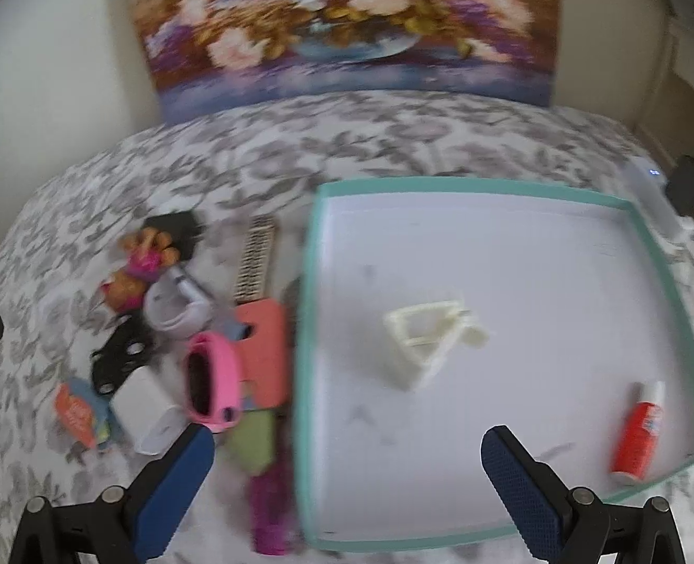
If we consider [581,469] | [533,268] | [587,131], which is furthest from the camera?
[587,131]

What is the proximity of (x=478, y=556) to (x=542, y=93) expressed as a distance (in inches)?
20.89

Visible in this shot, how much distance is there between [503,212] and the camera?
0.241m

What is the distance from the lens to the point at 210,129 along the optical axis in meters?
0.390

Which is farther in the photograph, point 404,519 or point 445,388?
point 445,388

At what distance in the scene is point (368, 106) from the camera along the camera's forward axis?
0.362m

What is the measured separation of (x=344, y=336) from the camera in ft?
0.646

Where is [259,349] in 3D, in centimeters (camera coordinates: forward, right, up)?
(17.8, -5.0, -3.8)

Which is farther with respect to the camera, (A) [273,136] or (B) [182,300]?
(A) [273,136]

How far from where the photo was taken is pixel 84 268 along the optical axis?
27.7 cm

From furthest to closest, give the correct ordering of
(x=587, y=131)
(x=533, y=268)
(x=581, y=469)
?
(x=587, y=131) → (x=533, y=268) → (x=581, y=469)

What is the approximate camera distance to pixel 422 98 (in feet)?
1.214

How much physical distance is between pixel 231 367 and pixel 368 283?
0.104 m

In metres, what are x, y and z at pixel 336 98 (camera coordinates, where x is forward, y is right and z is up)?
(0.386, -0.014, 0.250)

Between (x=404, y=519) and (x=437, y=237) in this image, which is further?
(x=437, y=237)

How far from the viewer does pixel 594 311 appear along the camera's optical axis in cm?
18.7

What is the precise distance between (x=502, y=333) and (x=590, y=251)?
0.415ft

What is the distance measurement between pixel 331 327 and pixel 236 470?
0.107 metres

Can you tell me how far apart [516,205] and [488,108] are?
207mm

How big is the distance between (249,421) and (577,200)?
304 mm

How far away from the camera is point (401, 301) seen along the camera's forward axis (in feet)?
0.679

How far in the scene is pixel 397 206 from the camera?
0.810 feet

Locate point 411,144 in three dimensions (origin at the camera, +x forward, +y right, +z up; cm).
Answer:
(30.6, 6.6, 14.2)
